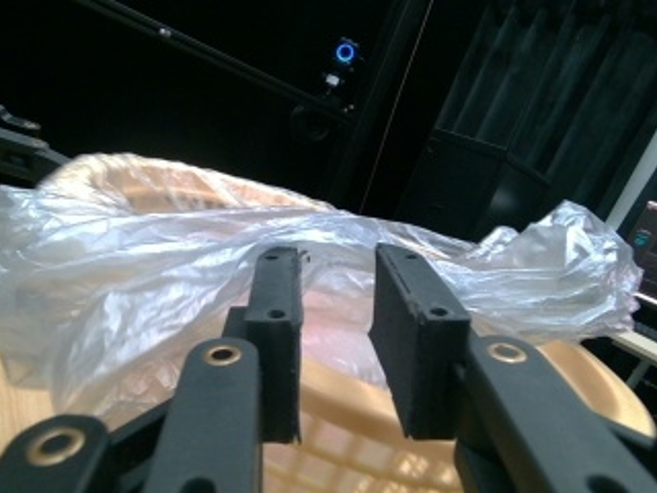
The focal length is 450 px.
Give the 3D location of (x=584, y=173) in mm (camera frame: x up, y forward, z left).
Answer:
(330, 2097, -1152)

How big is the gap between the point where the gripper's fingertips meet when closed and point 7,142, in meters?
0.19

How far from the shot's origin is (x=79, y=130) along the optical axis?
1.12 metres

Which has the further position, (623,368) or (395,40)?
(623,368)

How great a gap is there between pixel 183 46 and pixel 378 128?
0.73m

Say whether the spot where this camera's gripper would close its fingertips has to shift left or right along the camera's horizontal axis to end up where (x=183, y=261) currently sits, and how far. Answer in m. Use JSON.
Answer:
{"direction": "left", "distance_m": 0.036}

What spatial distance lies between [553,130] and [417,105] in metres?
0.99

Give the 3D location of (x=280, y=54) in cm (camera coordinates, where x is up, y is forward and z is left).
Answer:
(60.3, 139.0, 15.3)

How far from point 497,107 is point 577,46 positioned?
1.372ft

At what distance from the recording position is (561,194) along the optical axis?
84.22 inches

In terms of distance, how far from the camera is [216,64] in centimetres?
127.4

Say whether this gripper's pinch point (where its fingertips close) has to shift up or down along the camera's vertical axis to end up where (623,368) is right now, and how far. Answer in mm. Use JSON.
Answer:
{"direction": "down", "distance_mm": 470}

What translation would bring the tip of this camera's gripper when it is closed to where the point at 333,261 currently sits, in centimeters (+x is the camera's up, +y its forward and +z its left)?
(0.2, 0.2, 0.0)

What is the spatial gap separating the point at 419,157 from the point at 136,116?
0.93 m

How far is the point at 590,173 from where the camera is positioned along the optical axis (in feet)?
6.84

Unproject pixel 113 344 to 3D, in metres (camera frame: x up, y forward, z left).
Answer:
(-0.021, 0.093, 0.046)

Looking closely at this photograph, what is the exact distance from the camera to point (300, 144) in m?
1.58

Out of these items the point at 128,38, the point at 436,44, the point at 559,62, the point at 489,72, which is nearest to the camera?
the point at 128,38

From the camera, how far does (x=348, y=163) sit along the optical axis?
1.63 metres

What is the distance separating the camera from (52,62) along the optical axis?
1.03 metres

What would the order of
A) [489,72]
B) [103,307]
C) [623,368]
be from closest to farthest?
[103,307] < [623,368] < [489,72]

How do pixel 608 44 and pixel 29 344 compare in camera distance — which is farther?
pixel 608 44

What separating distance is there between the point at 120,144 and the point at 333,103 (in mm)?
741

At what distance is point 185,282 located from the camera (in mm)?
100

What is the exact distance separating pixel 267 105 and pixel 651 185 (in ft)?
5.35

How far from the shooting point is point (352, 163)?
1637 millimetres

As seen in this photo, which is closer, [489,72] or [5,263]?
[5,263]
